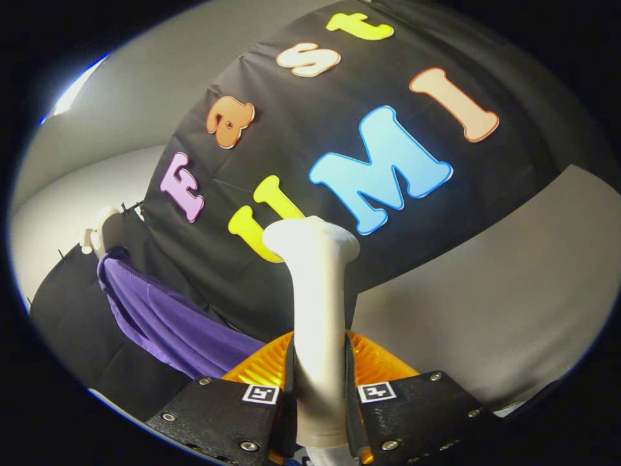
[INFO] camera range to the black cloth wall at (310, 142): 60.1cm
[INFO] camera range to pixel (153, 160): 173.2cm
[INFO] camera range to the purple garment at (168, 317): 23.8cm
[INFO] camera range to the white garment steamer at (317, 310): 11.8cm
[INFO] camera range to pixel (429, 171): 49.6cm
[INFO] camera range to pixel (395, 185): 55.4cm
